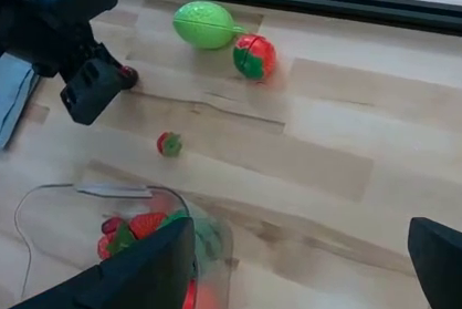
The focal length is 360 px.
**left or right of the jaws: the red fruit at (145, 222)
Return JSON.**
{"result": "left"}

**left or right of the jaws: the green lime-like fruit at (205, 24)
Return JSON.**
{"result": "left"}

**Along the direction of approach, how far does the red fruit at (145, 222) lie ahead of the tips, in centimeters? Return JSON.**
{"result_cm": 22.3}

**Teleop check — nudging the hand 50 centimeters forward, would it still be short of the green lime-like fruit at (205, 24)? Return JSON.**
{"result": false}

